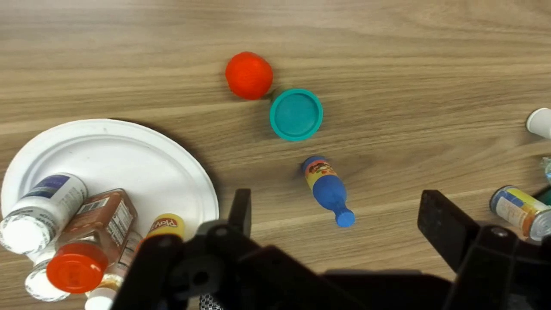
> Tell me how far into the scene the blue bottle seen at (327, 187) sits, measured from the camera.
31.3 centimetres
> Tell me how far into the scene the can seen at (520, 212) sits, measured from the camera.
38.7 centimetres
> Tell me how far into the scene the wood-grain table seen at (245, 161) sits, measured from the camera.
36.6 centimetres
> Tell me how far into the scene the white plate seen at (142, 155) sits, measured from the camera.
34.1 centimetres
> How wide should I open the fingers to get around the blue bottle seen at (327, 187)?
3.2 centimetres
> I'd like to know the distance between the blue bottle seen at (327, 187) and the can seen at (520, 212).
26.2 centimetres
